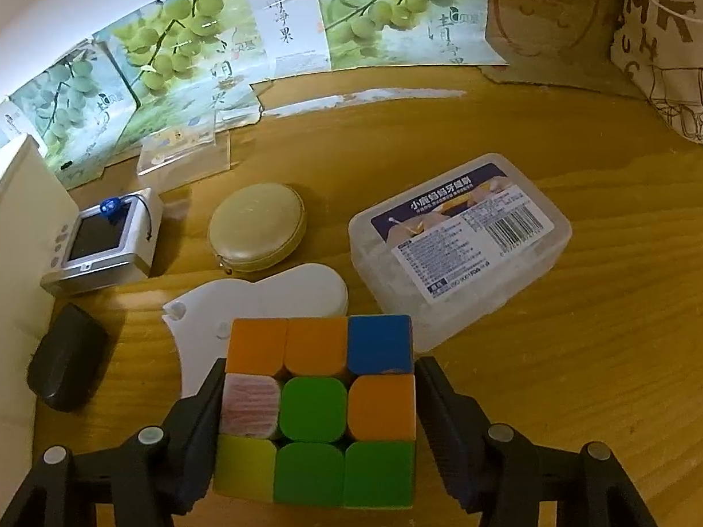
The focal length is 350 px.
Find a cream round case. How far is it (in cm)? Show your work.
Location: (259, 225)
Endpoints: (211, 246), (305, 208)
Apparent size = √((305 - 211)² + (246 - 208)²) = 101 px
Physical size ≈ 5.2 cm
Distance from the camera = focal length · physical size / apparent size = 350 · 5.2 / 101 = 18.0 cm
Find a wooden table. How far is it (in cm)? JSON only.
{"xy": [608, 383], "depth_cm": 11.9}
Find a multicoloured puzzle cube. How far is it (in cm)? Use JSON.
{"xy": [318, 409], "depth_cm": 8.7}
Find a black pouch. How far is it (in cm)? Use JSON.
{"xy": [67, 363], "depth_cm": 14.7}
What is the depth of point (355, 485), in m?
0.076
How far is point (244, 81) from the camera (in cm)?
28.6
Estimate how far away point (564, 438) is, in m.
0.113
